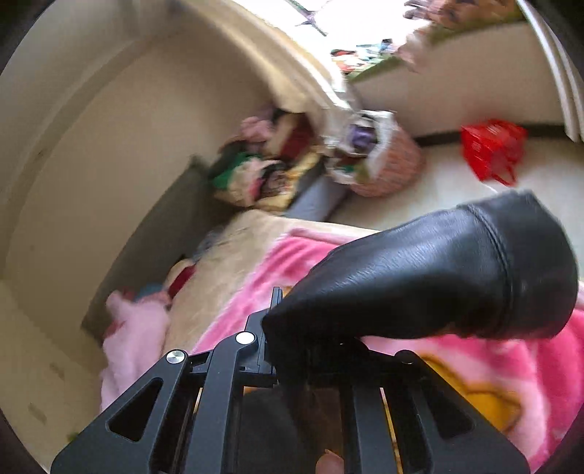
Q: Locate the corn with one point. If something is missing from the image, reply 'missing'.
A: missing
